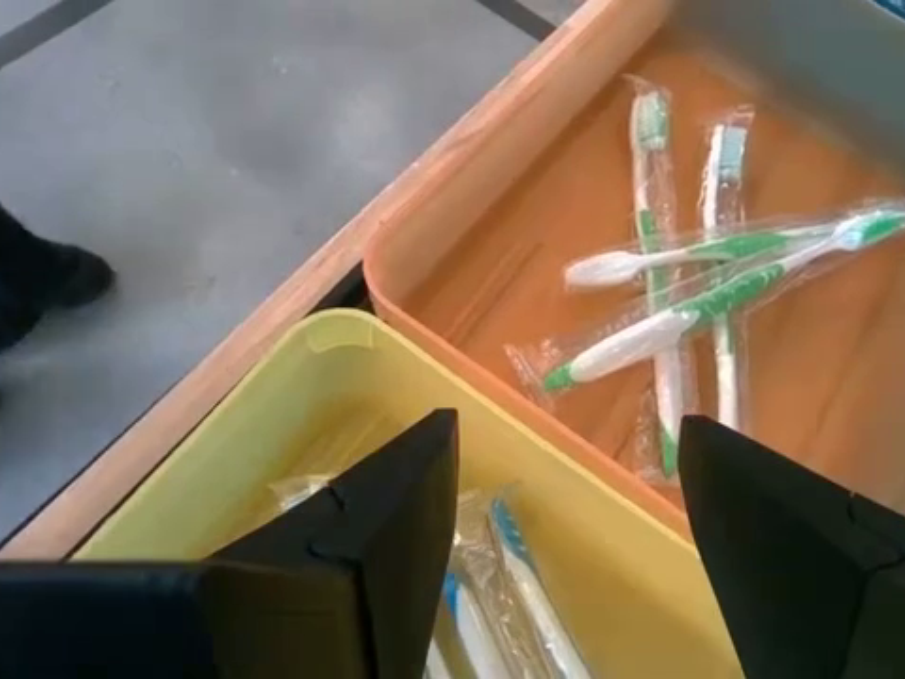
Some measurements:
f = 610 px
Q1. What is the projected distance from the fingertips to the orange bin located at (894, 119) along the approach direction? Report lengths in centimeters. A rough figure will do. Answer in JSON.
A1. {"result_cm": 22}

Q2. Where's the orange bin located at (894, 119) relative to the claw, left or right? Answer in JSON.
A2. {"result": "right"}

